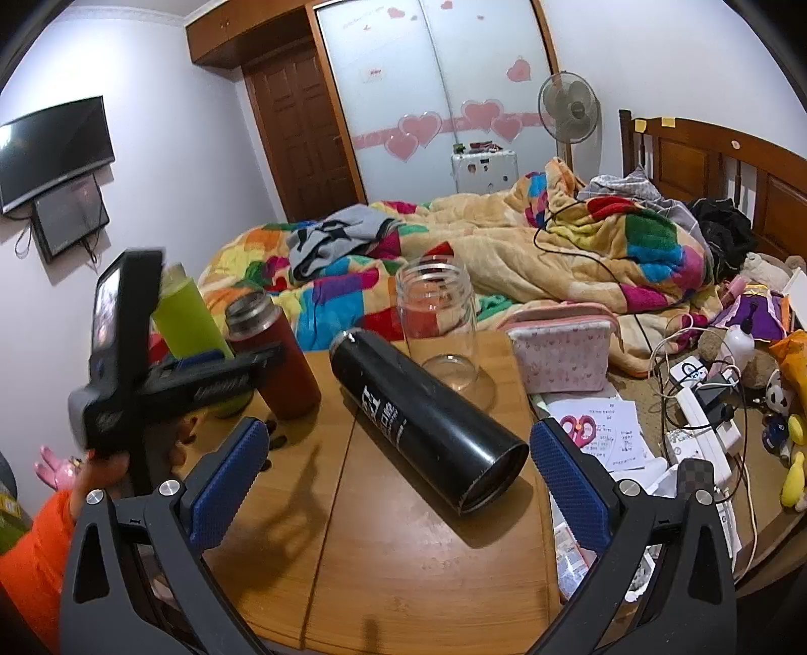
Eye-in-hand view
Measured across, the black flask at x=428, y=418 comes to 2.3 inches.
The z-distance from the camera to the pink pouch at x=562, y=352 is 17.1 inches.
